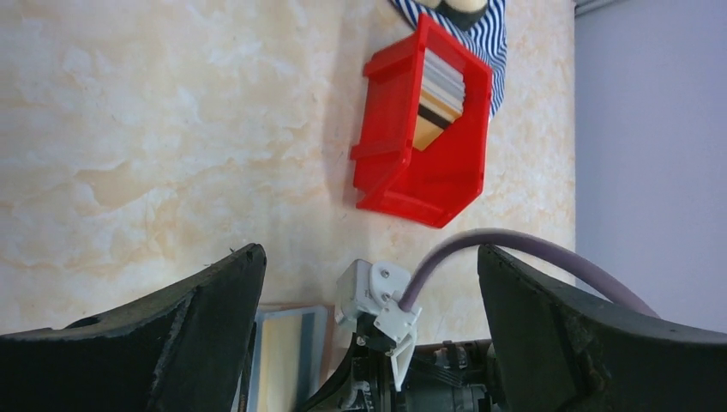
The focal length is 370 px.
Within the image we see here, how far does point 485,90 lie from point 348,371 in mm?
310

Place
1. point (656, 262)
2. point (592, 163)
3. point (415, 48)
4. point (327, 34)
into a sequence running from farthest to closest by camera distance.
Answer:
point (592, 163)
point (656, 262)
point (327, 34)
point (415, 48)

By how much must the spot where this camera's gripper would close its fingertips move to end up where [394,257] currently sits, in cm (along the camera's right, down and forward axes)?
(2.8, 3.7, 25.8)

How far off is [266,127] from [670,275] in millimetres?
777

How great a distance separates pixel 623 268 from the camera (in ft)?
2.440

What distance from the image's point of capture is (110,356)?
61 mm

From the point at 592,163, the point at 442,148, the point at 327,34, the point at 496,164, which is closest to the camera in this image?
the point at 327,34

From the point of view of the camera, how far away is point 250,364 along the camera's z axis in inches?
11.33

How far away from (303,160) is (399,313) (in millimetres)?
177

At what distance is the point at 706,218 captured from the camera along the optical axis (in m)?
0.650

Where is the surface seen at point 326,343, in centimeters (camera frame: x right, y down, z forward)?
(-4.0, 12.6, 33.8)

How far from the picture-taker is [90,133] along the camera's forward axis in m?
0.233

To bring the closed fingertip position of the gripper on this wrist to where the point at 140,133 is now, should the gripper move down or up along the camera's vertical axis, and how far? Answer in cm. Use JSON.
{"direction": "up", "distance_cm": 6.9}

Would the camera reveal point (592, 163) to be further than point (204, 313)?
Yes

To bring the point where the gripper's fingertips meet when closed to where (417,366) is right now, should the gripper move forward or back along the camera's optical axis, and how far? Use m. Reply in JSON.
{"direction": "forward", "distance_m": 0.111}

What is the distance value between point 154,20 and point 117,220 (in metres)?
0.142

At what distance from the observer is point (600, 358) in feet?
0.232

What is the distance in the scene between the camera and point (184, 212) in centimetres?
26.8

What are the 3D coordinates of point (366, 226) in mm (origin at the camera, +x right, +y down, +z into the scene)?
(-3, 21, 382)

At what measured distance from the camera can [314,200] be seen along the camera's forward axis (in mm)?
341

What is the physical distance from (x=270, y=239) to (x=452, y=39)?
0.254 metres

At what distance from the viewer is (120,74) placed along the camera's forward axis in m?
0.244

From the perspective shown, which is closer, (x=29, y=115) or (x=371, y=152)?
(x=29, y=115)

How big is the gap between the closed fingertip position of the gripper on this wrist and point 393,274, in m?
0.098

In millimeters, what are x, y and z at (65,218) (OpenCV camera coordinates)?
(-186, 8, 224)

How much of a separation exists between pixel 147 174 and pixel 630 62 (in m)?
0.890

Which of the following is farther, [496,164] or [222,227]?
[496,164]
